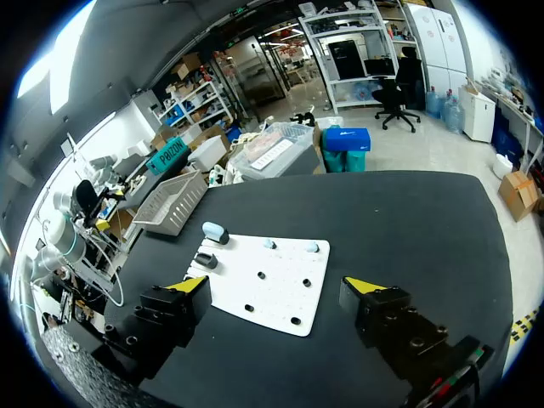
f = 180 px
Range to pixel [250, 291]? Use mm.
280 millimetres
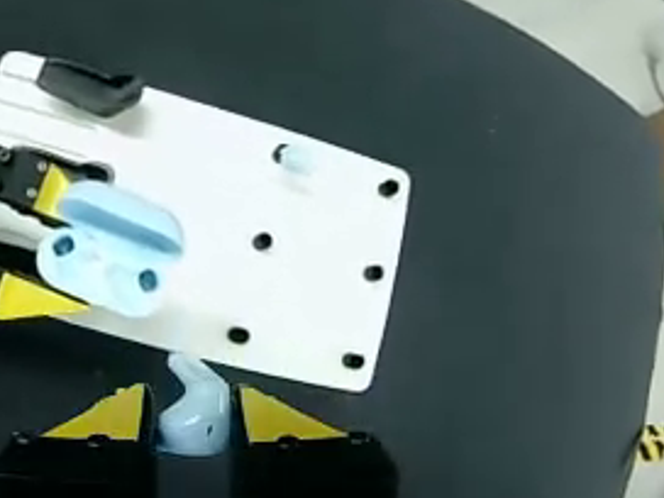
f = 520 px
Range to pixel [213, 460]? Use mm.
309 millimetres
